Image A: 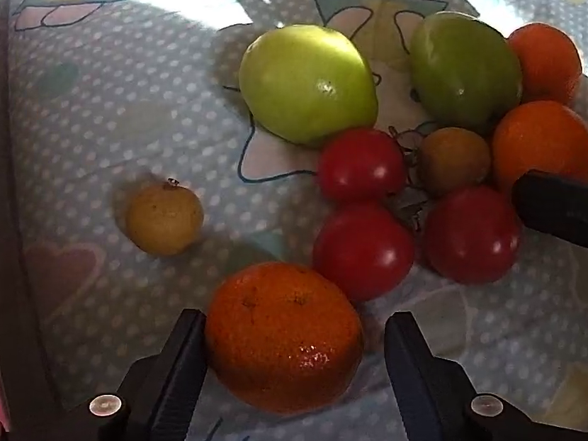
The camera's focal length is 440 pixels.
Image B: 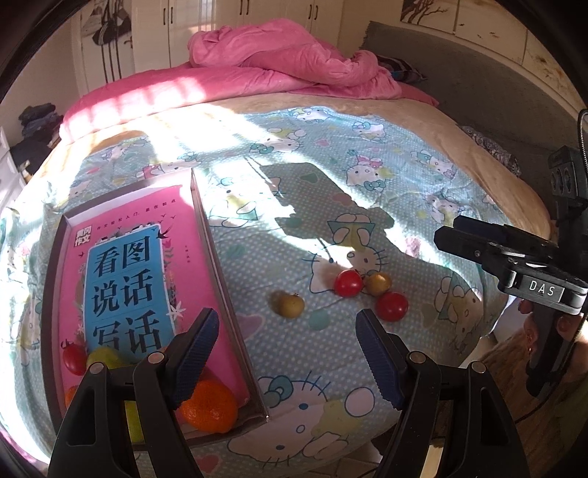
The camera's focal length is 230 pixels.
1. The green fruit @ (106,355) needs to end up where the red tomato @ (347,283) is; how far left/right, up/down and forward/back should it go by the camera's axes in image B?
right 20.2 centimeters / up 5.3 centimeters / forward 9.0 centimeters
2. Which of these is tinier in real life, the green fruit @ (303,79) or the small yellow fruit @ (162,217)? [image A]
the small yellow fruit
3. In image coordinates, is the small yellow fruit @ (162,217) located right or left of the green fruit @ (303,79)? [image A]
left
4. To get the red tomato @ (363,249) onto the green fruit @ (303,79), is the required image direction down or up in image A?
up
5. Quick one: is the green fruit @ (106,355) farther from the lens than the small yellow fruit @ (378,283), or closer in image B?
closer
